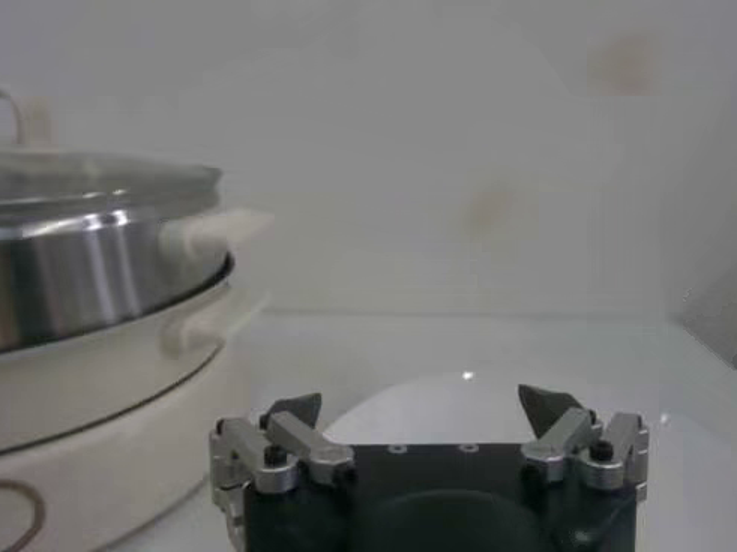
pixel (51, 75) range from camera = 667 millimeters
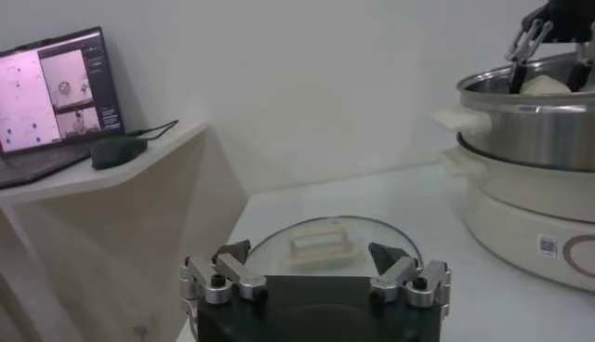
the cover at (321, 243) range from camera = 435 millimeters
